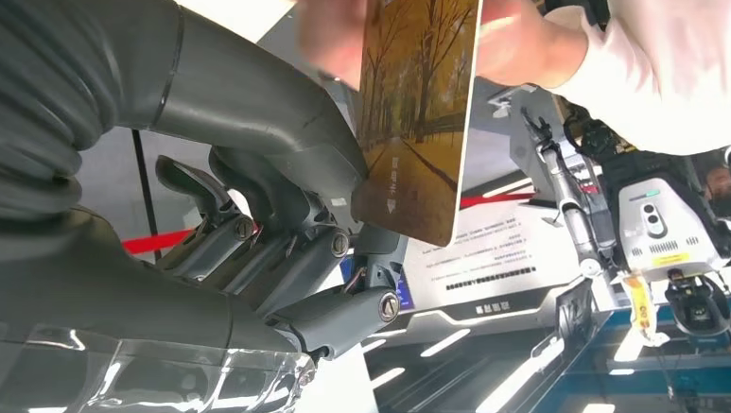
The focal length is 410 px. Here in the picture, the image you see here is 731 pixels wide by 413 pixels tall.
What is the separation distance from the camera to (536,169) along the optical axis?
3579mm

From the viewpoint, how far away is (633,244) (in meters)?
1.691

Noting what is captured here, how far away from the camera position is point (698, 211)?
5.311ft

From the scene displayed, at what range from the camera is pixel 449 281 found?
8.092 meters

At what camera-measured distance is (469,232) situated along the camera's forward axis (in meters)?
8.062

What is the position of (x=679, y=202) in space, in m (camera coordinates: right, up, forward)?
(1.249, 0.014, 1.617)

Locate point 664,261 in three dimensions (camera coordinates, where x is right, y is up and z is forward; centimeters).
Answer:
(120.1, -22.1, 162.6)

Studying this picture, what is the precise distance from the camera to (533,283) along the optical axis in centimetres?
774.4

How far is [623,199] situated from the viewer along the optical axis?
1.731 meters

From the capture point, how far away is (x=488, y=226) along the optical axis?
7989mm

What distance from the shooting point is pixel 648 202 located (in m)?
1.672

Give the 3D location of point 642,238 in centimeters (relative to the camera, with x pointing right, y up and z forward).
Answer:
(113.9, -13.3, 166.8)
